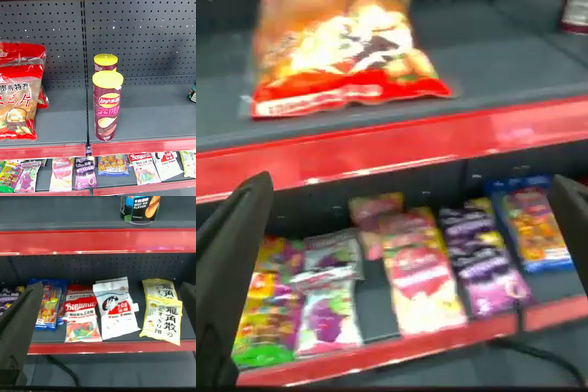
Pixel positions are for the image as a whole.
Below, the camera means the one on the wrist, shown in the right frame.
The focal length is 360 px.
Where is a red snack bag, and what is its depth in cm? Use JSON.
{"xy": [343, 60], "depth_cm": 30.2}
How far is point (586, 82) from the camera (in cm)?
33.5
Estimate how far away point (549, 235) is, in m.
0.69
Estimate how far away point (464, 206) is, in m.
0.78
